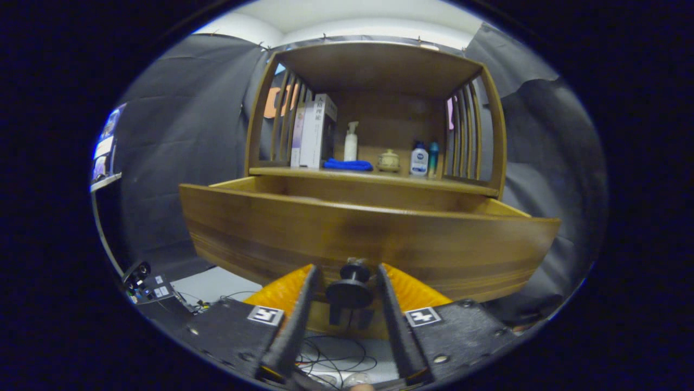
depth of the countertop at [374, 177]
Report lengths in centimetres. Roughly is fine. 30 cm
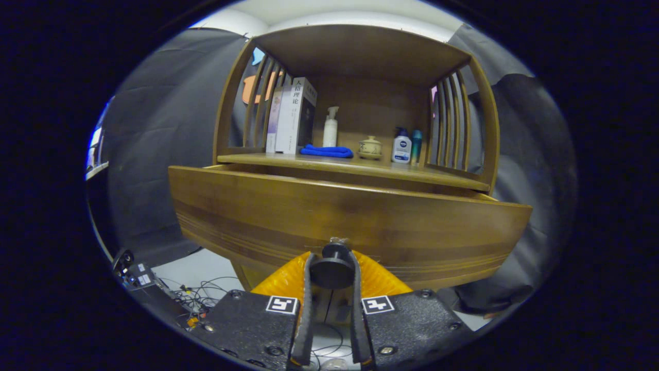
depth of the drawer at [350, 221]
Report lengths in centimetres. Roughly is fine. 14 cm
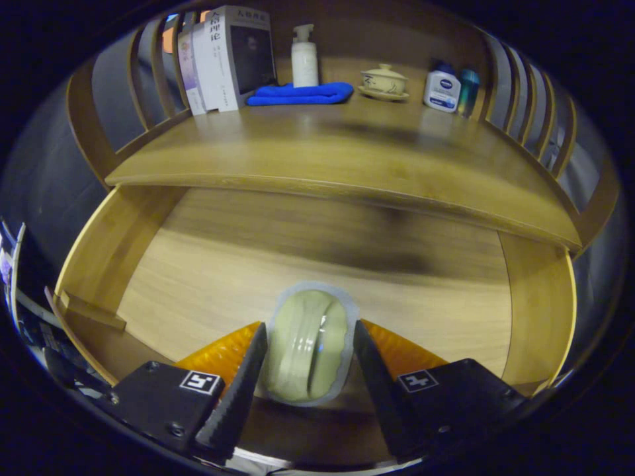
depth of point [220, 309]
Report lengths in centimetres. Roughly is fine. 18 cm
